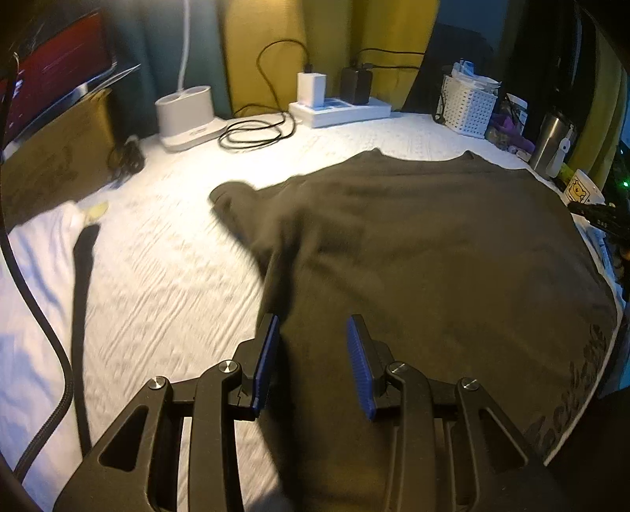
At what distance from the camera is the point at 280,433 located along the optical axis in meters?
0.102

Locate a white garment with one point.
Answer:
(36, 252)

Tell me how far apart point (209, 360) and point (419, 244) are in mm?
173

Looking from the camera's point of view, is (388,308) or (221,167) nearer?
(388,308)

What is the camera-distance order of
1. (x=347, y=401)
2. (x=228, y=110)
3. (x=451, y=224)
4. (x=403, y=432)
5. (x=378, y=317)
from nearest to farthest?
(x=403, y=432), (x=347, y=401), (x=378, y=317), (x=451, y=224), (x=228, y=110)

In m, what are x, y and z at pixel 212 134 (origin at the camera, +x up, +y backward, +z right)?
(0.182, -0.295, -0.144)

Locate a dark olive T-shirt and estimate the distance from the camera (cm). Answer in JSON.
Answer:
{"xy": [433, 256], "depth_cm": 17.5}

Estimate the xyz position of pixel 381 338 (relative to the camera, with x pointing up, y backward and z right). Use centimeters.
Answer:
(-4.5, -13.2, 4.0)

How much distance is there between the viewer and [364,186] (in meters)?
0.221

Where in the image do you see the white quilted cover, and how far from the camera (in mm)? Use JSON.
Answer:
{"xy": [165, 256], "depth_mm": 170}

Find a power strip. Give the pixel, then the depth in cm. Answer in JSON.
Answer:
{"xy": [339, 110], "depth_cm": 32.8}

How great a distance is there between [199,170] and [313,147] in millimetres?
145

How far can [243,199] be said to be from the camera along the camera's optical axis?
0.185m

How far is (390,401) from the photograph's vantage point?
66 mm

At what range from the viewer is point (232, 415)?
63 millimetres

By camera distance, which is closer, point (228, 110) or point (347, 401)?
point (347, 401)

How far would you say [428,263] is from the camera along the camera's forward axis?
0.171m

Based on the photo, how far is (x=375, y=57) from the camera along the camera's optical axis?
1.038ft

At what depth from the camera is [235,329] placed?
0.462 feet

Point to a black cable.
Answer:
(39,315)

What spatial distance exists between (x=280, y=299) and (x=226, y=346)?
1.74 inches

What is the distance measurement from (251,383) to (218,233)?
0.472ft
